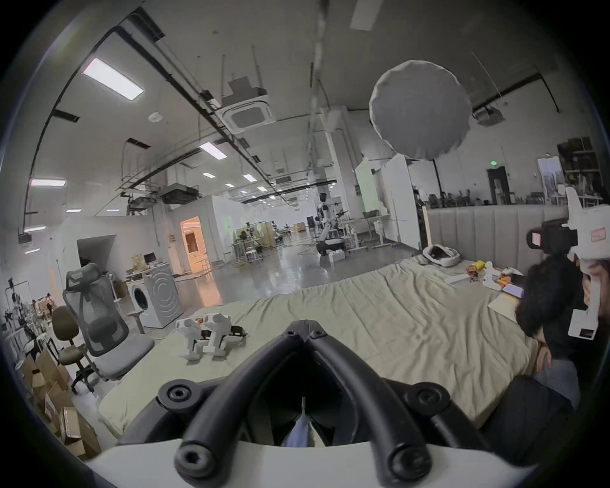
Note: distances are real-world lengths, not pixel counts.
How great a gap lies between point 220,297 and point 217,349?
2.822 meters

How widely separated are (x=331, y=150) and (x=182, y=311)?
658.6cm

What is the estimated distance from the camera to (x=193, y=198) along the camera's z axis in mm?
6529

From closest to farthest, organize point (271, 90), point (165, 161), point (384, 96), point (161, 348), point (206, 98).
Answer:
point (161, 348) → point (384, 96) → point (206, 98) → point (271, 90) → point (165, 161)

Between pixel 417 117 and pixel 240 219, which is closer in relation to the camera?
pixel 417 117

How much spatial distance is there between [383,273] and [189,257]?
7574 mm

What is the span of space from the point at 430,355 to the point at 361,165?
15.203ft

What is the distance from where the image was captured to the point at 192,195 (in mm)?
6315

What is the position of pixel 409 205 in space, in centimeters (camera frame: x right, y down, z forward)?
(182.9, -70.0, 278.8)

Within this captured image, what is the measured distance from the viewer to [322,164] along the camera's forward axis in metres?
7.285

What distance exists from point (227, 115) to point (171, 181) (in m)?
4.903

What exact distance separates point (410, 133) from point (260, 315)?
5.461ft

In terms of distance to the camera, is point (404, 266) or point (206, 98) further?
point (206, 98)

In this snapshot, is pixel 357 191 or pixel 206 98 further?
pixel 357 191

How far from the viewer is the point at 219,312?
43.32 inches

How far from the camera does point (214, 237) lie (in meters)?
6.751

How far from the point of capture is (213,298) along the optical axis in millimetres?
3110

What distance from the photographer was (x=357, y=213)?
596.5cm

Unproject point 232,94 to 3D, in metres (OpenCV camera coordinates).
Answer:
(-1.334, -2.769, 2.392)

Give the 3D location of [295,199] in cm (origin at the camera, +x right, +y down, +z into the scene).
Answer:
(-39.5, -195.0, 761.2)

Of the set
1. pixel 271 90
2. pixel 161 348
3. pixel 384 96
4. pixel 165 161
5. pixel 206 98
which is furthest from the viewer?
pixel 165 161

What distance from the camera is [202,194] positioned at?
6.810 m

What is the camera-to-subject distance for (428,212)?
1203 millimetres
